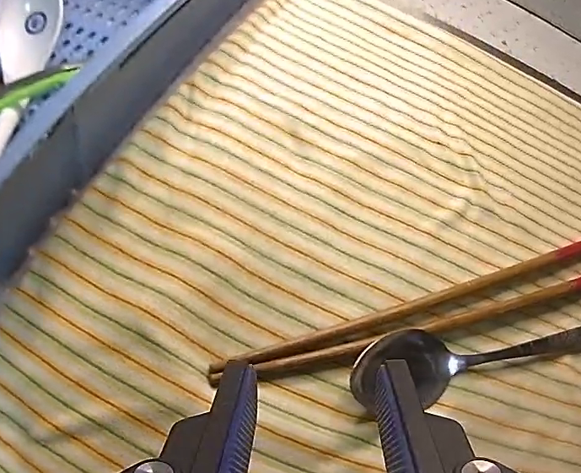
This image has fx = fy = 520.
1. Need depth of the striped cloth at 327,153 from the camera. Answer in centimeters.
I'd say 24.4 cm.
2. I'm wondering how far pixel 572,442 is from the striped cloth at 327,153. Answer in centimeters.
Just about 17.9 cm.
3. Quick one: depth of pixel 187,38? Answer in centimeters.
Approximately 24.8 cm.
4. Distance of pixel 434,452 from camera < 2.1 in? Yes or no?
No
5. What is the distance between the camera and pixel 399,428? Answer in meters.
That's 0.091 m.
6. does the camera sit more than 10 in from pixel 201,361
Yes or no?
No
